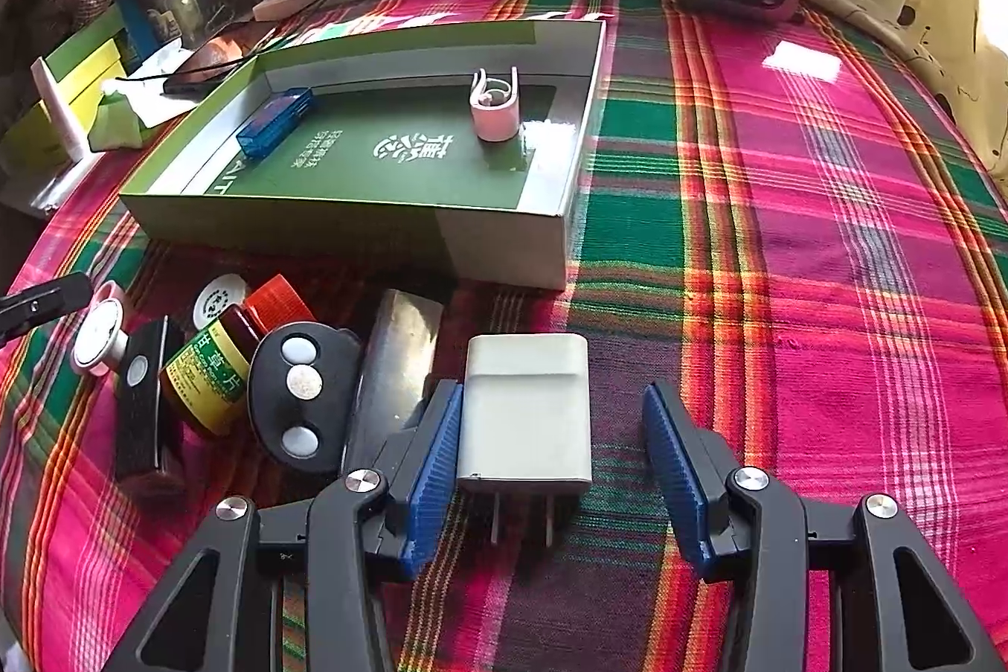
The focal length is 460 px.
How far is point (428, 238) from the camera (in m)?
0.140
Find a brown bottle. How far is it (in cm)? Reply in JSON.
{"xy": [209, 373], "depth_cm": 10.6}
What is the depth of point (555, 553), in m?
0.102
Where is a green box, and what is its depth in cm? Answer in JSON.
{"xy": [294, 225], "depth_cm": 14.8}
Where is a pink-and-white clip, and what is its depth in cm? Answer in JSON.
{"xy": [495, 109], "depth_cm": 19.1}
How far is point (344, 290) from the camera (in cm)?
15.8
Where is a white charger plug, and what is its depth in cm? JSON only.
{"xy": [529, 411], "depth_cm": 10.8}
